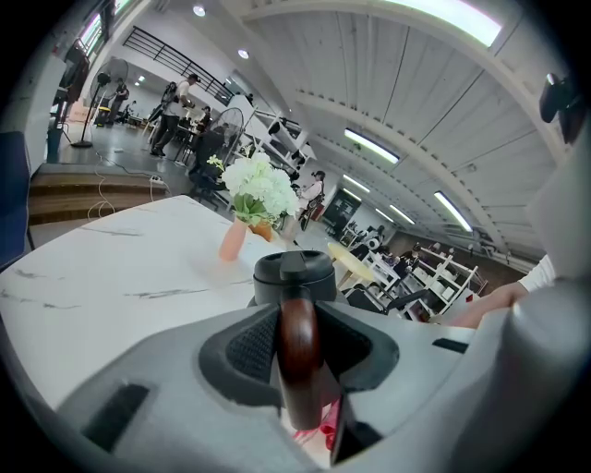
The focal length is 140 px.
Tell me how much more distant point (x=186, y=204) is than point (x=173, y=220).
about 11.4cm

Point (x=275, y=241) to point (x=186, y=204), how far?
about 147.8cm

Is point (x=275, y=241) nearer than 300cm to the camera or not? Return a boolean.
true

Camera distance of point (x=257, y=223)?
about 30.2cm

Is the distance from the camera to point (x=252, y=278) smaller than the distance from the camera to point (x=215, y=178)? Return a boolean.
true

